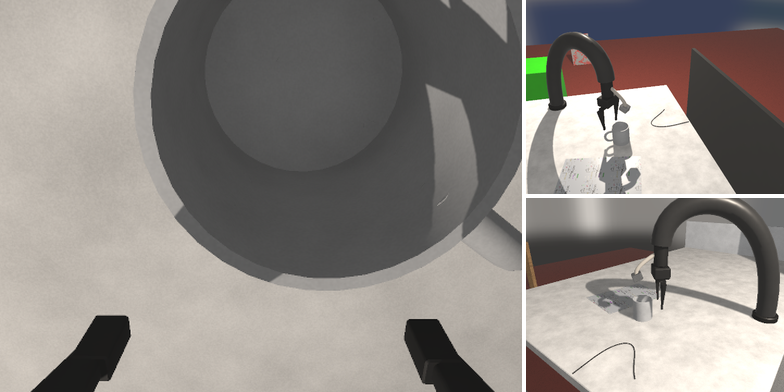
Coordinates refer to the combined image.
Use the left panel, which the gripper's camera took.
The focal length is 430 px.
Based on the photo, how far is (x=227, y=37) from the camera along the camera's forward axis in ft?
0.459

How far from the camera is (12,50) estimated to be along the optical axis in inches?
5.76

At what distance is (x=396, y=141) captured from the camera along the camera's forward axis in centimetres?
13.3

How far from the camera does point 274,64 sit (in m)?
0.143

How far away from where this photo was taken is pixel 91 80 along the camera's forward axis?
0.490ft

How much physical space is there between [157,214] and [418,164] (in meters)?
0.099

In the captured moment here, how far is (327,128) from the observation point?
15.0 centimetres

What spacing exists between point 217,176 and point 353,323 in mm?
107

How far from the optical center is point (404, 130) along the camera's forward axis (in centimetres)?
13.2

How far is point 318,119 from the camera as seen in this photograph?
0.149 meters

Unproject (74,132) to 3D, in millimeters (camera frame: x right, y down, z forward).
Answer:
(-66, -23, 156)

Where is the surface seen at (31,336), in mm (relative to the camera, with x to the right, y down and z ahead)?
(-97, 59, 188)

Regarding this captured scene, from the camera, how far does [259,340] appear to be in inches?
7.39

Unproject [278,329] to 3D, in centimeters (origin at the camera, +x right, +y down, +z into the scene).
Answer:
(0.8, 5.7, 18.6)

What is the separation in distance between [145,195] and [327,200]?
0.073m

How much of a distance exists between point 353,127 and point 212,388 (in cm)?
13.3
